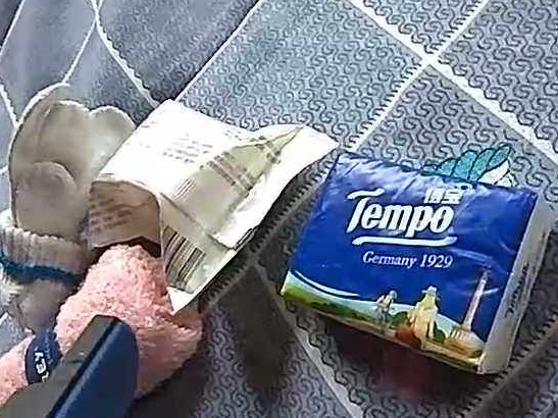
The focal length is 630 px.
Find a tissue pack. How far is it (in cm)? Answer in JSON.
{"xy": [422, 263], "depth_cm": 17.9}
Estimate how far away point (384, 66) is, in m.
0.254
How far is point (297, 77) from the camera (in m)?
0.275
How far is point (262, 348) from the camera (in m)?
0.227
